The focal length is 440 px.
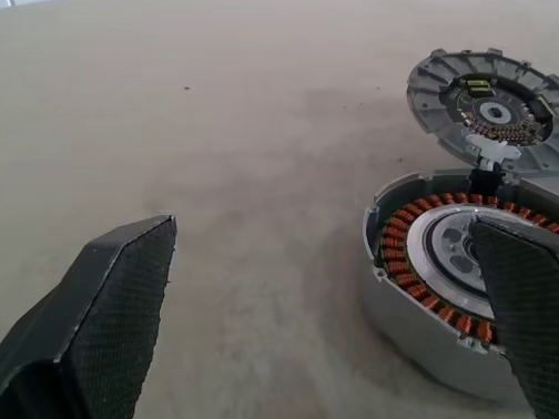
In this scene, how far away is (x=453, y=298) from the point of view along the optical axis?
0.121m

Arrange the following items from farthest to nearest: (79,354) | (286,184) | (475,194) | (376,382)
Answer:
(286,184), (475,194), (376,382), (79,354)

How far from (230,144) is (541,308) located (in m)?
0.176

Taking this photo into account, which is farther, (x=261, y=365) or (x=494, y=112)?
(x=494, y=112)

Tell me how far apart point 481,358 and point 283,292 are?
0.221 feet

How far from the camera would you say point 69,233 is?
6.79 inches

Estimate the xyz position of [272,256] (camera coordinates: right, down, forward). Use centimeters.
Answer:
(-0.3, 1.8, 16.5)

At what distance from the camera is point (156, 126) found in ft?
0.790

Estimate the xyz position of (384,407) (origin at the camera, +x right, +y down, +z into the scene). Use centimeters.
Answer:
(2.9, 5.4, 12.0)

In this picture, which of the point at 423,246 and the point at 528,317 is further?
the point at 423,246

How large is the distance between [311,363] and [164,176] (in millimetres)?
114

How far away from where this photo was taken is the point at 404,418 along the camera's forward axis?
4.63 inches

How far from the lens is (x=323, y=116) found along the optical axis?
25.1 cm

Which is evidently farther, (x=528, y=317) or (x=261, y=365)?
(x=261, y=365)

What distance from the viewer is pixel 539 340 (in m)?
0.075

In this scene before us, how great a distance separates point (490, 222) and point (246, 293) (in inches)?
3.28

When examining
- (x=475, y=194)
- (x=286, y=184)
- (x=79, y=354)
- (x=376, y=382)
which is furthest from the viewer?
(x=286, y=184)

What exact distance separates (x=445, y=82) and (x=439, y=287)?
9.8 centimetres

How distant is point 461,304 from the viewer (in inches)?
4.72

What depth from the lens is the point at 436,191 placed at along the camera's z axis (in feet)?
0.535

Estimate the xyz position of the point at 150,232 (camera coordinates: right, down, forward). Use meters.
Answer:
(-0.025, 0.005, 0.086)

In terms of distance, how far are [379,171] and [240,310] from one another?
0.336ft

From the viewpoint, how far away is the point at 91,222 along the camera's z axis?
0.178 m
